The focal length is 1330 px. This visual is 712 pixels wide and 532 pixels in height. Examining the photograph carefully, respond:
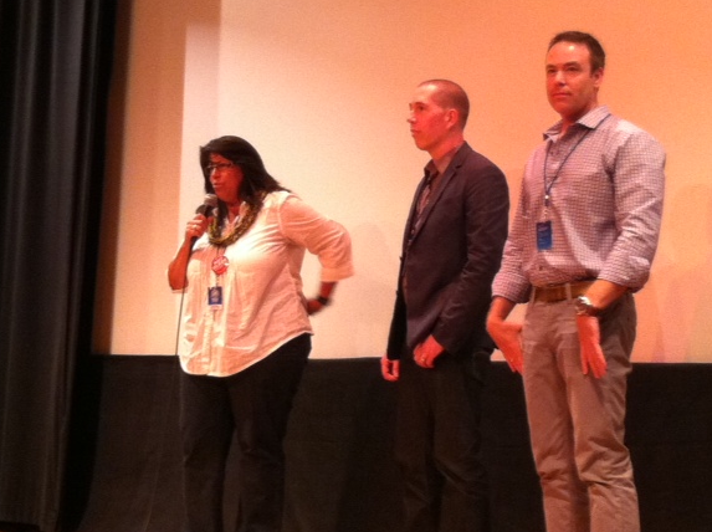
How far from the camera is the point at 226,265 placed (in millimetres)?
4215

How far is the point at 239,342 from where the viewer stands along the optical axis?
415 cm

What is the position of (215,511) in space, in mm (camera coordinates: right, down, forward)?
(-433, 754, 4223)

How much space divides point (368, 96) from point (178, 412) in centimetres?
144

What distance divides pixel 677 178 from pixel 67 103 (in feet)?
9.36

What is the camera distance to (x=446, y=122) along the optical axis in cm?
373

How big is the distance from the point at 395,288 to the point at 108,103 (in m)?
1.87

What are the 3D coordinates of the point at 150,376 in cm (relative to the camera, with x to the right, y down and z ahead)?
(-81, 43, 536)

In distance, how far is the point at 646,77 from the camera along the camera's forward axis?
13.1 feet

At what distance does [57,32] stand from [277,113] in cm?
128

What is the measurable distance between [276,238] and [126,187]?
5.52 feet

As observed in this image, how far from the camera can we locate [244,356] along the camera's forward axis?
4.14 metres

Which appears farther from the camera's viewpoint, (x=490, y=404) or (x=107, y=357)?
(x=107, y=357)

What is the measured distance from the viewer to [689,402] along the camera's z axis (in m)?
3.72

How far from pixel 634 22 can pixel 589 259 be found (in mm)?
1255

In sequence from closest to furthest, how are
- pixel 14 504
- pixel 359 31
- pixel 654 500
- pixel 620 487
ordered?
pixel 620 487, pixel 654 500, pixel 359 31, pixel 14 504

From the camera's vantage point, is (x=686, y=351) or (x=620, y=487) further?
(x=686, y=351)

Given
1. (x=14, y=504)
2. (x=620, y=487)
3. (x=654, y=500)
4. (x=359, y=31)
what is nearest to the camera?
(x=620, y=487)

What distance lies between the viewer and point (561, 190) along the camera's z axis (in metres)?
3.13

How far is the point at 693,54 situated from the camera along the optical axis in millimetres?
3888

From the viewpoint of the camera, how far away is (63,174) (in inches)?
223

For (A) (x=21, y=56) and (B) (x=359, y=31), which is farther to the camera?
(A) (x=21, y=56)

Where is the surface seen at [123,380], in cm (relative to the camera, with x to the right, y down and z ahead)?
(-94, 46, 548)
